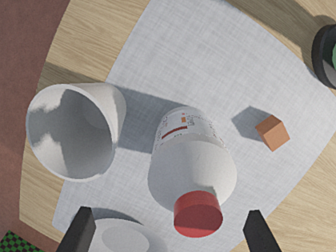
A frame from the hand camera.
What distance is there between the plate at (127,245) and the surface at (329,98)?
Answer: 39.4 cm
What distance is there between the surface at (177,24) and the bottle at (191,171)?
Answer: 15.8 cm
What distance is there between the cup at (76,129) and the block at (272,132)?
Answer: 22.2 cm
